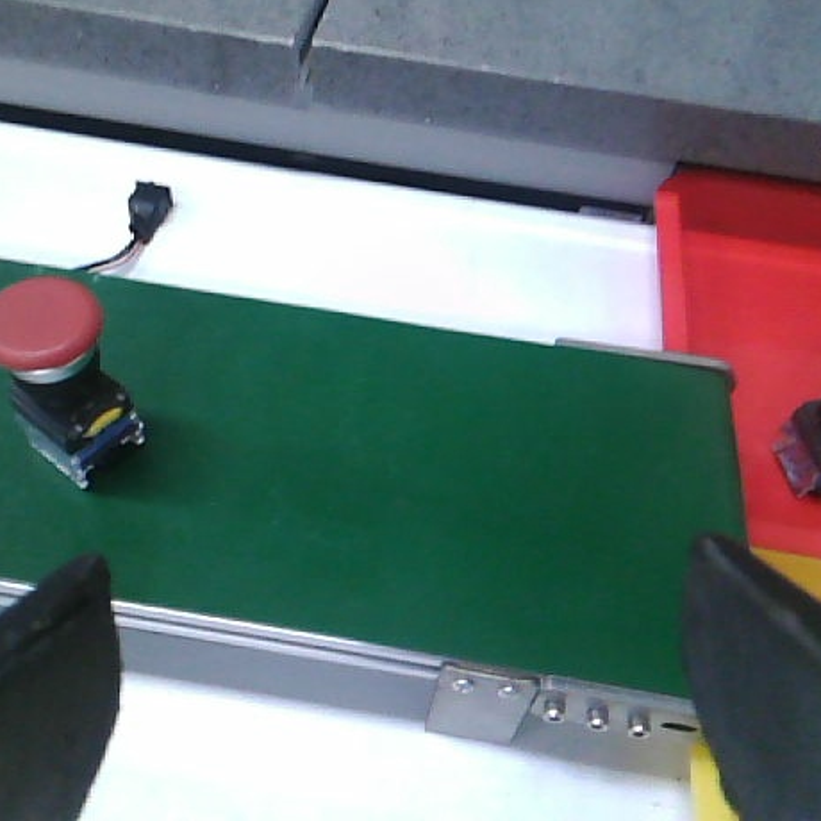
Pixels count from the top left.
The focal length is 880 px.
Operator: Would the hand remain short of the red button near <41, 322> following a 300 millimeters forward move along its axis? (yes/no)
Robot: no
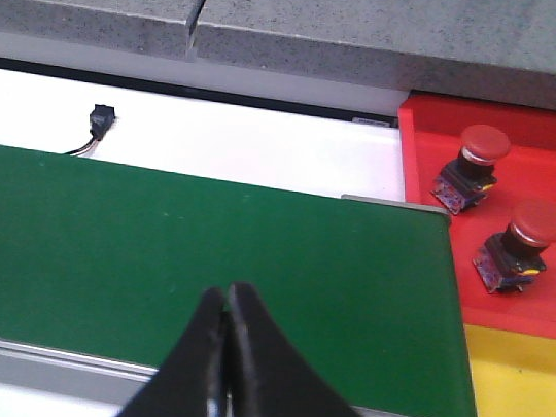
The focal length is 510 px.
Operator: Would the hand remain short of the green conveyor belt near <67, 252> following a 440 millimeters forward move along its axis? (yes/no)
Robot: no
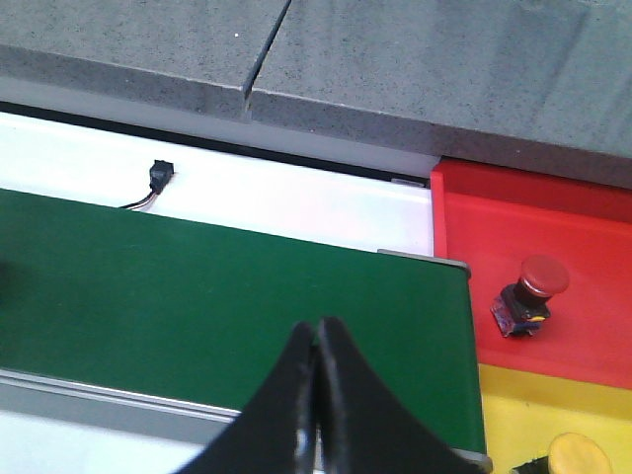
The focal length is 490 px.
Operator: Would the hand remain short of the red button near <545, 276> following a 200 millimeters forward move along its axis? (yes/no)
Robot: yes
